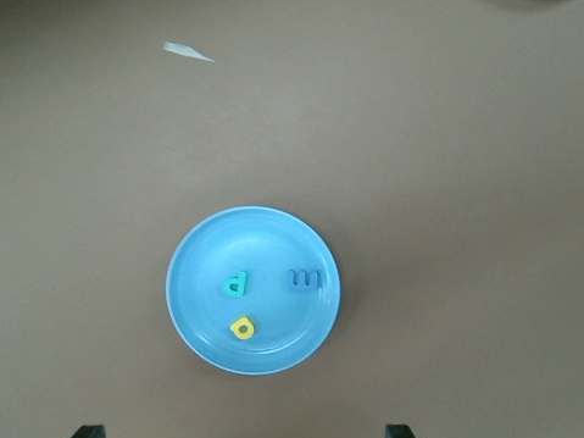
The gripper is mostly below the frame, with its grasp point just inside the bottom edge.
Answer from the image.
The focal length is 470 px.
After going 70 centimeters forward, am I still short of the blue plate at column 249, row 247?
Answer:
no
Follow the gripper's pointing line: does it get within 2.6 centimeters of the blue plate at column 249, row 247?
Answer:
no
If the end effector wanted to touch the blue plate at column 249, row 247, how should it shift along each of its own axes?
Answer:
left: 2.2 centimeters, up: 3.9 centimeters and forward: 39.0 centimeters
